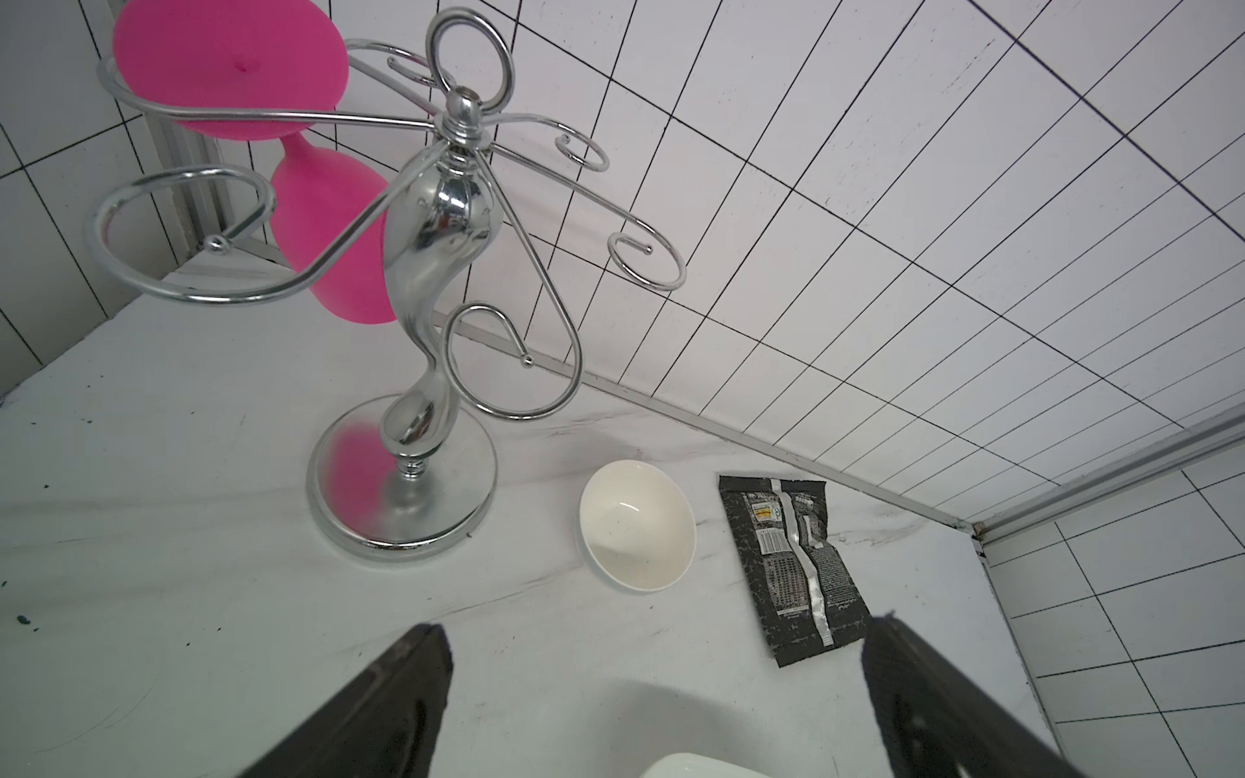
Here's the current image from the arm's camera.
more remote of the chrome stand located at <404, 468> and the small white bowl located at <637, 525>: the small white bowl
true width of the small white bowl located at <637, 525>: 0.11 m
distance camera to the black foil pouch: 0.51 m
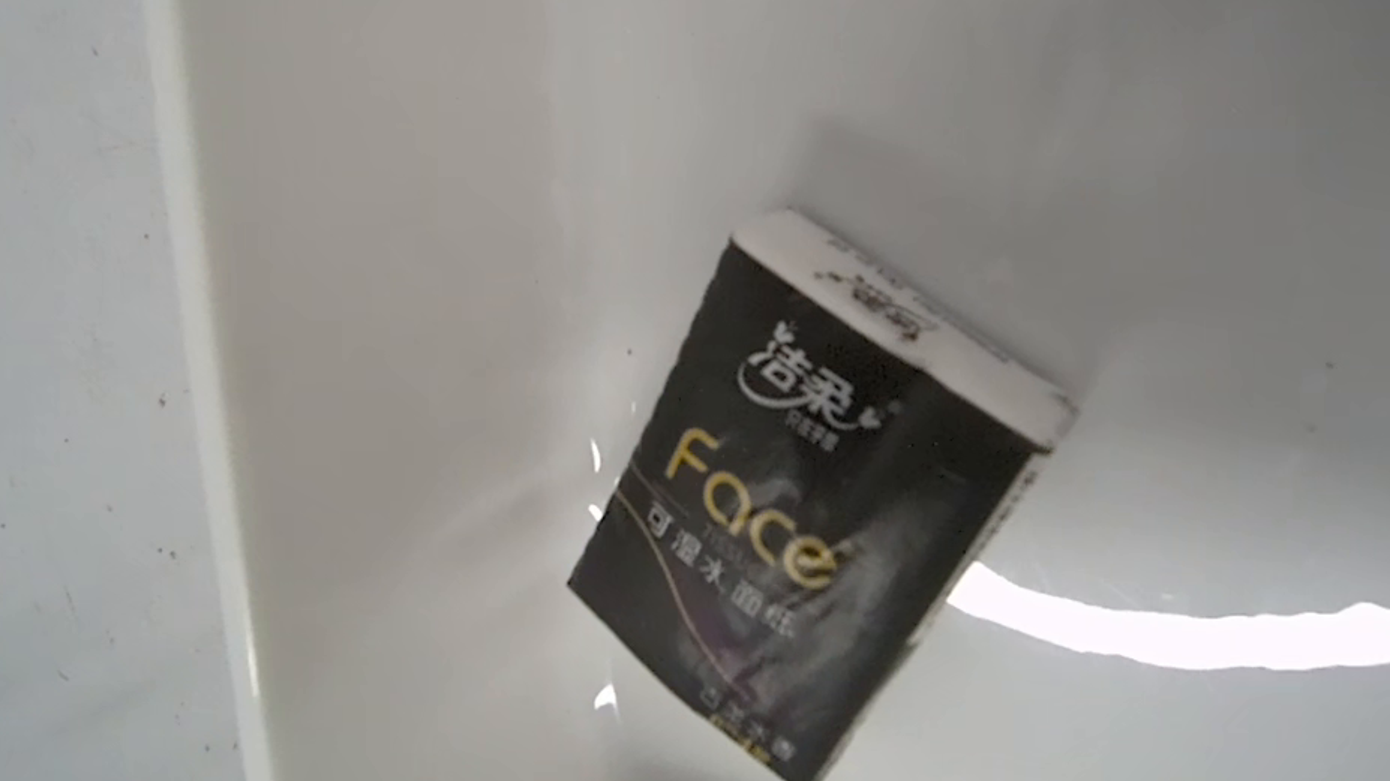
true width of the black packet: 0.04 m
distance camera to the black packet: 0.13 m
